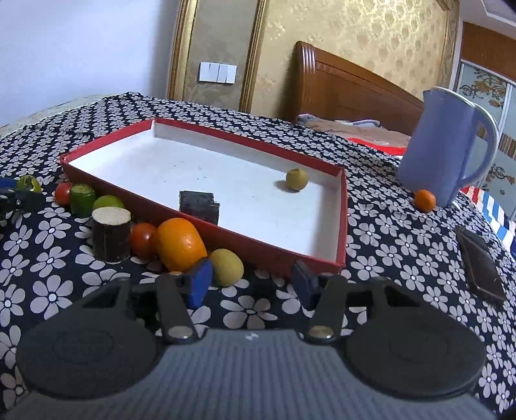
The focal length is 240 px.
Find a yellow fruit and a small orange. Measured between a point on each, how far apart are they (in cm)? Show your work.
Yellow fruit: pixel (228, 267), depth ≈ 16.6 cm
Small orange: pixel (180, 245), depth ≈ 15.5 cm
Offset across the image ≈ 3.6 cm
Depth offset = 16.6 − 15.5 = 1.1 cm
Straight-line distance = √(offset across the image² + depth offset²) = √(3.6² + 1.1²) = 3.8 cm
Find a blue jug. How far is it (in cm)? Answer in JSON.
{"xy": [434, 162], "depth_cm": 36.8}
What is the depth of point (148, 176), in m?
0.278
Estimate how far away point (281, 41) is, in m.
1.046
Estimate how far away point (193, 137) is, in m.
0.365
